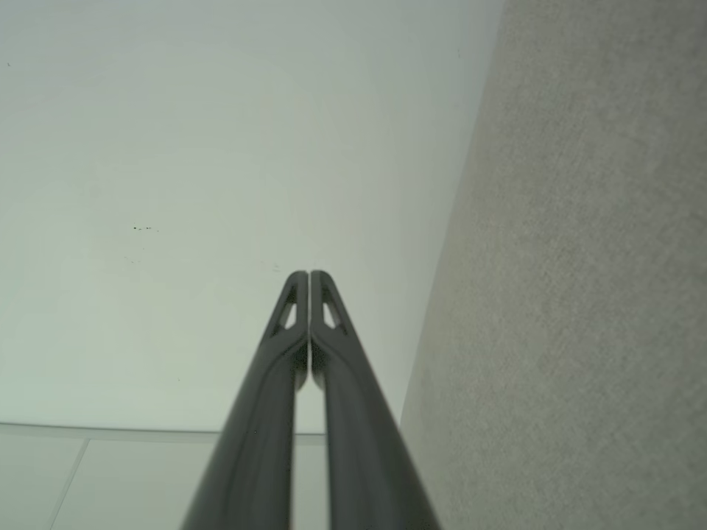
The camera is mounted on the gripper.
The depth of the point at (x=16, y=474) is 750 mm.
In the depth comparison of the point at (x=149, y=96) and the point at (x=4, y=339), the closer one is the point at (x=149, y=96).
The depth of the point at (x=258, y=180) minus the depth of the point at (x=618, y=24) comes out to 409 mm.
The actual distance between the point at (x=16, y=474) and the point at (x=574, y=185) is close to 1225 mm.
